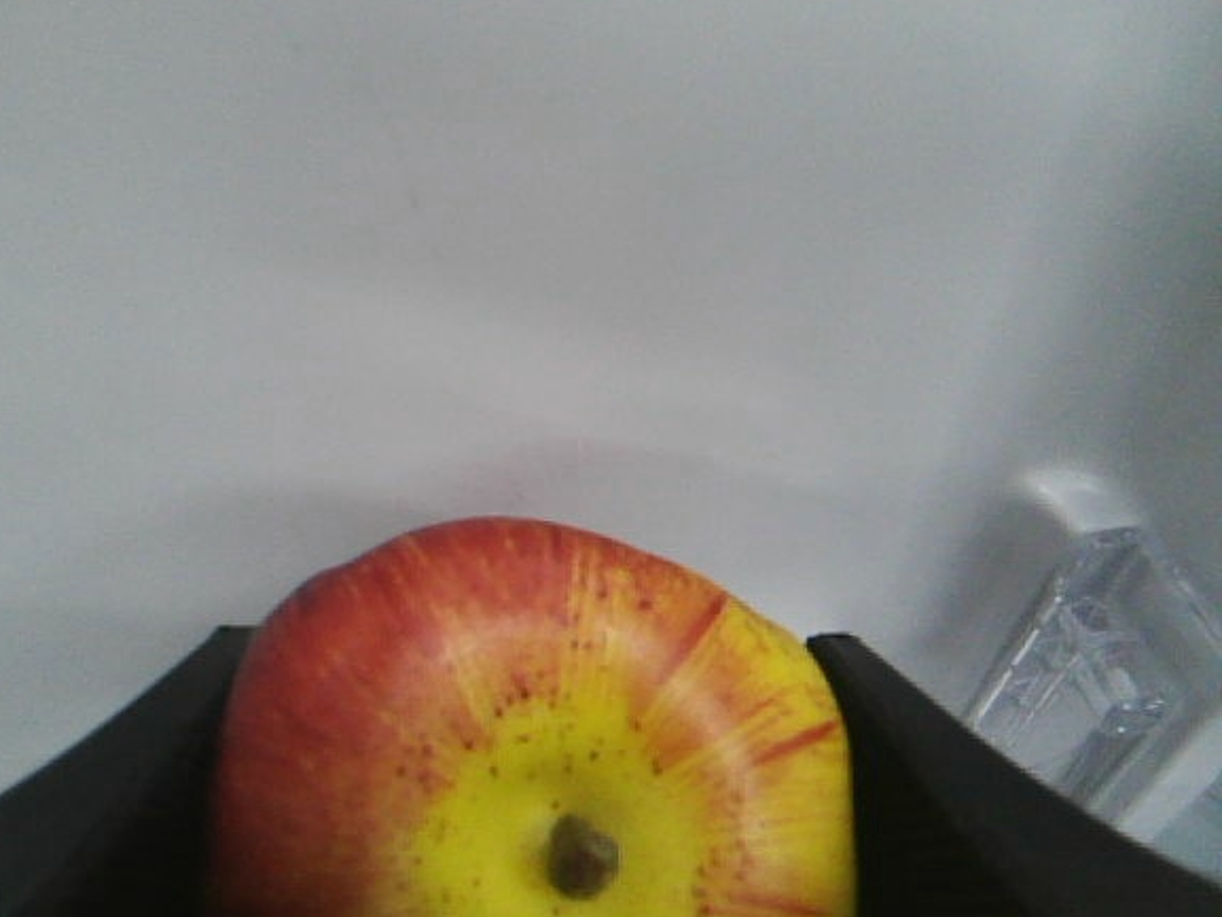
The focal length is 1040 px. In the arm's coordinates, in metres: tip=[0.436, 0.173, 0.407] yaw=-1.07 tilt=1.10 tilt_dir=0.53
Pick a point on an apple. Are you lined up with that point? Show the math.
Apple: at (545, 776)
Going straight down, the gripper lands at: (544, 709)
Error right in the image: about 0.001 m
Error up in the image: about -0.017 m
Image right, in the arm's axes = (cos(yaw), sin(yaw)) = (cos(-1.07), sin(-1.07)) = (0.480, -0.877)
Image up, in the arm's axes = (-sin(yaw), cos(yaw)) = (0.877, 0.480)
Move = error right * image right + error up * image up = 0.001 * (0.480, -0.877) + (-0.017) * (0.877, 0.480) = (-0.014, -0.009) m
Goal = tip + move = (0.436, 0.173) + (-0.014, -0.009) = (0.422, 0.164) m
Length of the move = sqrt((-0.014)^2 + (-0.009)^2) = 0.017 m
Lined up (within 0.02 m)? 0.017 < 0.02, so yes
